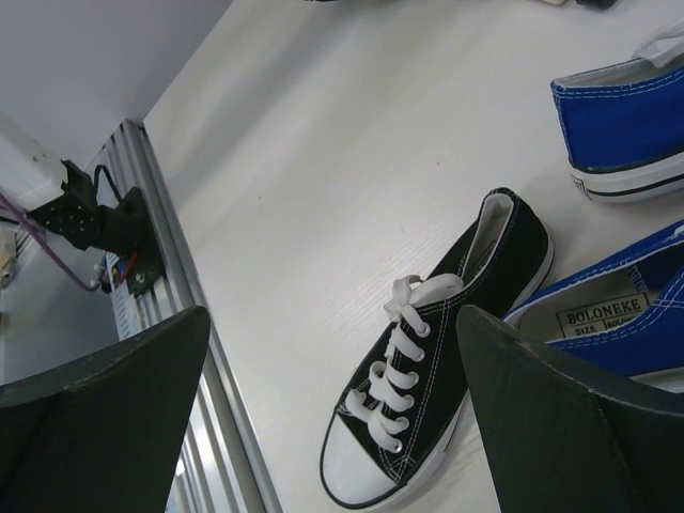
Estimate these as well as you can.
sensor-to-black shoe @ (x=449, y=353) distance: 27.1 centimeters.
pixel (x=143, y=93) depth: 78.5 centimeters.
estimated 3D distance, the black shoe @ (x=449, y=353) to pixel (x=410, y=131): 22.6 centimeters.
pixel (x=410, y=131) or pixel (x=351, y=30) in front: Pixel (x=410, y=131).
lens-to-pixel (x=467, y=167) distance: 35.8 centimeters.
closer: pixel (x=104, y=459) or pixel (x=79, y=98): Pixel (x=104, y=459).
